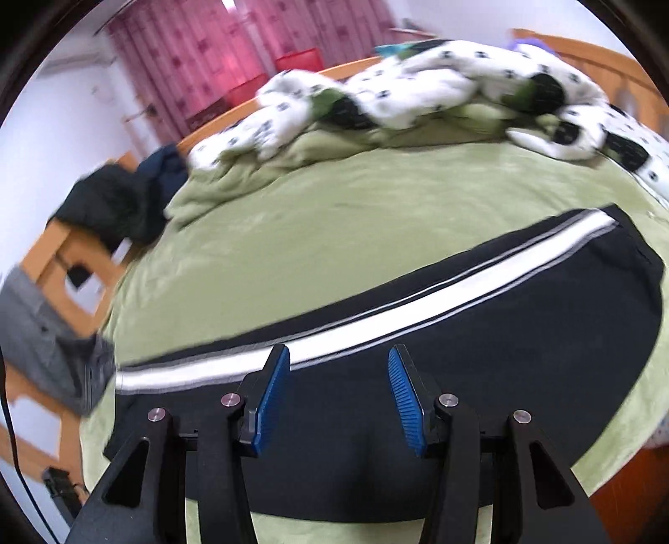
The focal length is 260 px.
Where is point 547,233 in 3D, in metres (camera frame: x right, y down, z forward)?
(0.279, -0.070, 0.257)

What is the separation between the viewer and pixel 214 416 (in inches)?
2.65

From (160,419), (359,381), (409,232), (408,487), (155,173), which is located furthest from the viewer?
(155,173)

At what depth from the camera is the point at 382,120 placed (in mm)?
554

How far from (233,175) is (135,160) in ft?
2.287

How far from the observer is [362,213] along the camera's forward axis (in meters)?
0.459

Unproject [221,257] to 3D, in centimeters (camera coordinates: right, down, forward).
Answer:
(-26.0, -6.3, 53.4)

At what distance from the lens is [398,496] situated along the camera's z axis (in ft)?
0.553

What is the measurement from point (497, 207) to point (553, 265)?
0.168 meters

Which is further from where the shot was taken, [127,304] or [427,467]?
[127,304]

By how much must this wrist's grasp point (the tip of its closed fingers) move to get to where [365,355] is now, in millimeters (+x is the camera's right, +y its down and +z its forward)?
(27, 38, 141)

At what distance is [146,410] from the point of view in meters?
0.300

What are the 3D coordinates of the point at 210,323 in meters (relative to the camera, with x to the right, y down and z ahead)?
(-0.221, 0.065, 0.404)

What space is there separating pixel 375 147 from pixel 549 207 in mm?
485

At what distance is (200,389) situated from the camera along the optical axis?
300mm

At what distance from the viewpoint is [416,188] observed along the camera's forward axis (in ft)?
1.521

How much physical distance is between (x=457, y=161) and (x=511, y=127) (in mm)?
236

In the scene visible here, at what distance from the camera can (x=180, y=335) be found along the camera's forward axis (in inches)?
16.25

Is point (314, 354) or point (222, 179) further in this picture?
point (222, 179)

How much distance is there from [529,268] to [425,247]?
0.506 ft

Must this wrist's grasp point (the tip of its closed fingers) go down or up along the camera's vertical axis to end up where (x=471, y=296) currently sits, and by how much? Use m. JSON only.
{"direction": "up", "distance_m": 0.025}

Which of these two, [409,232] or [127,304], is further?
[127,304]

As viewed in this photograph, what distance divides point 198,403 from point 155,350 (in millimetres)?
224

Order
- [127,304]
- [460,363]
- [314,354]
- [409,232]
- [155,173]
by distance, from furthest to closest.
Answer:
[155,173], [127,304], [409,232], [314,354], [460,363]

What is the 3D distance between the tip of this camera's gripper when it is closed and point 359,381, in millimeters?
140

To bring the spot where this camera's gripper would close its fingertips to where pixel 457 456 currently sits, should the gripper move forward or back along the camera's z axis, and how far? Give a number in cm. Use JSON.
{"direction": "back", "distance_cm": 7.6}

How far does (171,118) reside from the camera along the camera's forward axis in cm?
162.4
